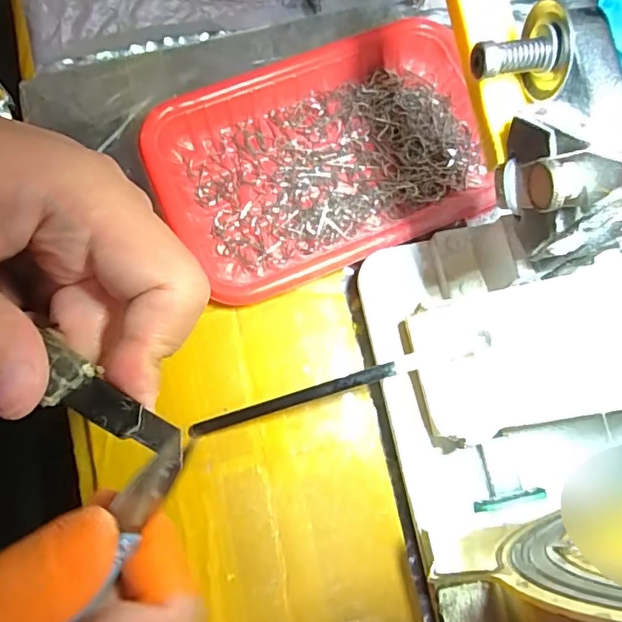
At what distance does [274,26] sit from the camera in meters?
0.29

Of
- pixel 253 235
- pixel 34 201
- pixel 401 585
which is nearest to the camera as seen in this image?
pixel 34 201

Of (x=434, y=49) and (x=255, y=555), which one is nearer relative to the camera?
(x=255, y=555)

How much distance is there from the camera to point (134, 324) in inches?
5.80

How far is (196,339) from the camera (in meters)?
0.24

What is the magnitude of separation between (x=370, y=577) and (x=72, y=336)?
0.505 ft

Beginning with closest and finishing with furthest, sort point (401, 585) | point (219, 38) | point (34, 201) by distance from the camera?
point (34, 201) < point (401, 585) < point (219, 38)

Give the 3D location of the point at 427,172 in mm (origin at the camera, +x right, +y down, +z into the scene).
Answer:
(58, -69, 262)

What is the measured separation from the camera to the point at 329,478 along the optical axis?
0.23 m

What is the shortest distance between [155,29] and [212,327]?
17.1 cm

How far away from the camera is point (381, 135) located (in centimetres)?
26.6

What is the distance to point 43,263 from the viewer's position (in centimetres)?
15.5

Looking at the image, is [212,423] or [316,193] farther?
[316,193]

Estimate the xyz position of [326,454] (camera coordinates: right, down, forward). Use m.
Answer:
(0.007, 0.063, 0.230)

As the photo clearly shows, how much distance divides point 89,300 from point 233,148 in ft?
0.43

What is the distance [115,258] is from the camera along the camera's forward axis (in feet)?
0.48

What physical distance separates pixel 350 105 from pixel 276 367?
0.14m

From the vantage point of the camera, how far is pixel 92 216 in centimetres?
14.5

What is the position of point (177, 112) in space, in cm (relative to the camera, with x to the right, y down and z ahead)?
(-6.3, -9.4, 25.1)

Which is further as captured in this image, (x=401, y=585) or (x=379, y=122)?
(x=379, y=122)

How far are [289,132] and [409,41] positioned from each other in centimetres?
7.8

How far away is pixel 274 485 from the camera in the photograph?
22.6cm

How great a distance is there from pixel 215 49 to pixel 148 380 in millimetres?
207
